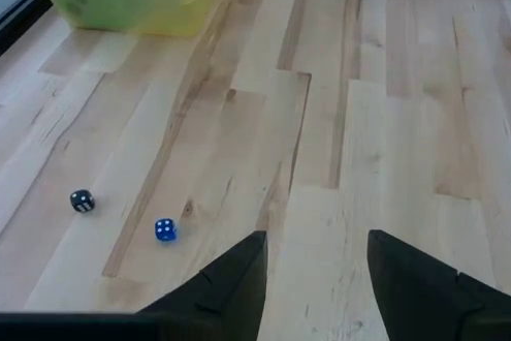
If a sheet were pulled sideways across the picture so it covered the small blue die located at <164, 227> before the small black die located at <82, 197>, which side would it come from, right or left? Answer: right
If someone said the camera shows the small blue die located at <164, 227> on the gripper's right, would you agree or disagree? Answer: disagree
